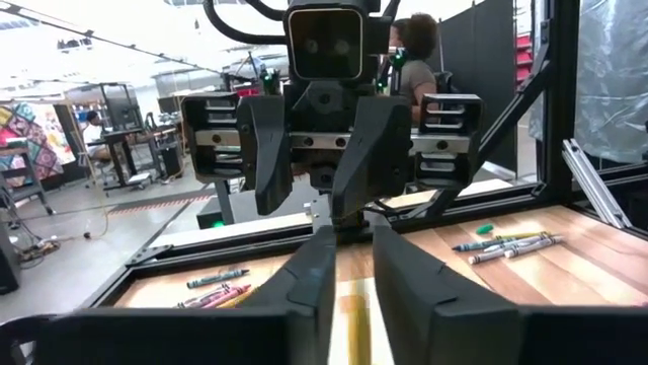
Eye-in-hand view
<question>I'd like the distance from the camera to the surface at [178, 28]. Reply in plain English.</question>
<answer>The depth of the surface at [178, 28] is 480 cm.</answer>
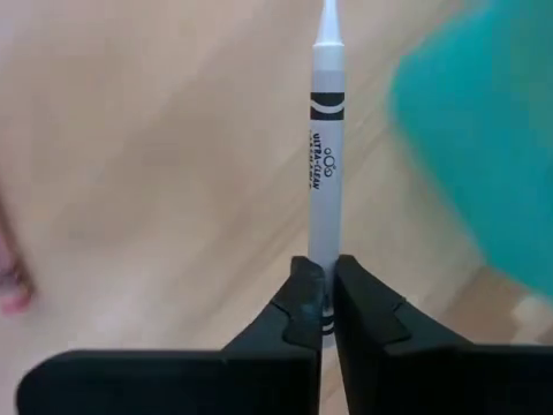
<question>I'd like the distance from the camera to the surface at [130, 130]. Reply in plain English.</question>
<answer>The depth of the surface at [130, 130] is 13 cm.</answer>
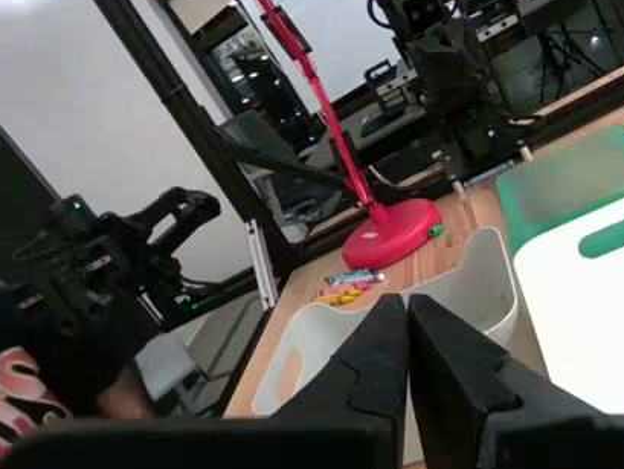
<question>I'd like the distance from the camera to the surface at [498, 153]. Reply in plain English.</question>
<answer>The depth of the surface at [498, 153] is 69 cm.</answer>
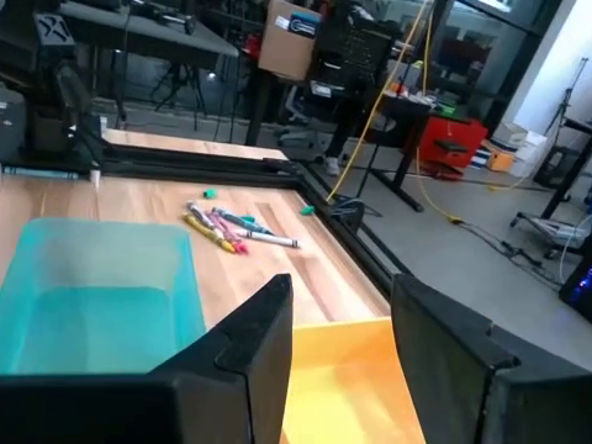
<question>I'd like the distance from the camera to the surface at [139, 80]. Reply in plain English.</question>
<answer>The depth of the surface at [139, 80] is 340 cm.</answer>
